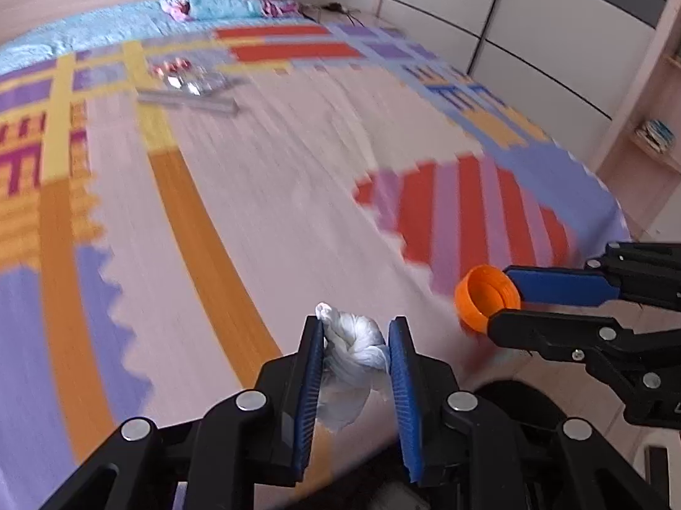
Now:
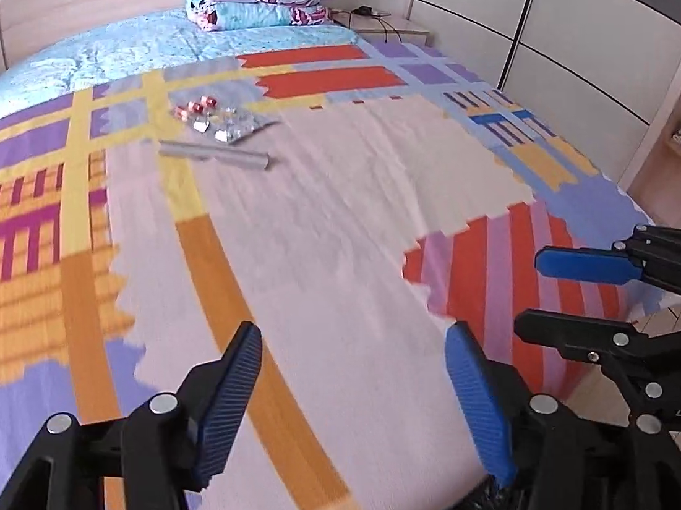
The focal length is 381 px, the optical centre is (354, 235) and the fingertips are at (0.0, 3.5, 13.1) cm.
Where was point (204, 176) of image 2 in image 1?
[176, 120]
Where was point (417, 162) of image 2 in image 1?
[373, 119]
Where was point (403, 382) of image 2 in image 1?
[353, 287]
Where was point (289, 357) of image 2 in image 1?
[246, 261]
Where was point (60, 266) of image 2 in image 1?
[40, 192]
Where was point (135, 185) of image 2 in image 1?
[113, 126]
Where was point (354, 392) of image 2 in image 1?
[306, 293]
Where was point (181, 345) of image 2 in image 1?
[147, 251]
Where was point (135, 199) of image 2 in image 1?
[113, 137]
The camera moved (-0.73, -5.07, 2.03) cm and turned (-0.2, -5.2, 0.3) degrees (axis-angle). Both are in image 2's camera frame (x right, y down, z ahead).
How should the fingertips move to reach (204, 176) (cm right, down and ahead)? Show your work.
Same point in image 1: (176, 120)
Lens distortion: too large to triangulate
Estimated depth ≈ 27.4 cm
Right of the camera ≈ -11.6 cm
Down from the camera ≈ -4.5 cm
From the fingertips = (right, down, depth) - fingertips = (-11.6, -4.5, 27.4) - (0.0, 3.5, 13.1) = (-11.6, -8.0, 14.3) cm
Between the fingers? no
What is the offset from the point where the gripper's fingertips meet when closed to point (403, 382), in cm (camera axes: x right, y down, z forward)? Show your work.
Same point in image 1: (353, 287)
Lens distortion: too large to triangulate
Estimated depth ≈ 19.3 cm
Right of the camera ≈ 2.6 cm
Down from the camera ≈ 7.9 cm
From the fingertips = (right, down, depth) - fingertips = (2.6, 7.9, 19.3) - (0.0, 3.5, 13.1) = (2.6, 4.4, 6.2) cm
Between the fingers? no
